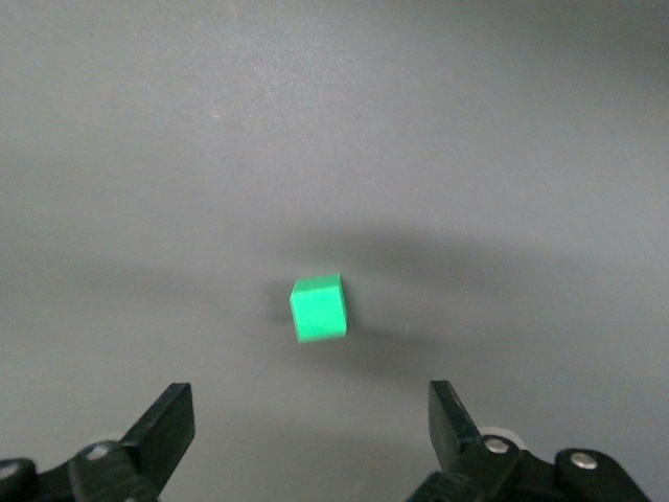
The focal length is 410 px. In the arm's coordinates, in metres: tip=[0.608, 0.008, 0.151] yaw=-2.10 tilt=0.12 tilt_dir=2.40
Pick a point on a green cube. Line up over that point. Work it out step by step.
Green cube: at (317, 297)
Spot straight below the gripper: (327, 307)
Offset right in the picture: about -0.007 m
Offset up in the picture: about 0.008 m
Picture right, in the arm's axes = (cos(yaw), sin(yaw)) = (cos(-2.10), sin(-2.10)) = (-0.505, -0.863)
Picture up, in the arm's axes = (-sin(yaw), cos(yaw)) = (0.863, -0.505)
Move = offset right * picture right + offset up * picture up = -0.007 * (-0.505, -0.863) + 0.008 * (0.863, -0.505) = (0.010, 0.002) m
Target = tip + move = (0.608, 0.008) + (0.010, 0.002) = (0.618, 0.010) m
Length of the move = sqrt(0.010^2 + 0.002^2) = 0.010 m
Lined up already (within 0.02 m)? 0.010 < 0.02, so yes
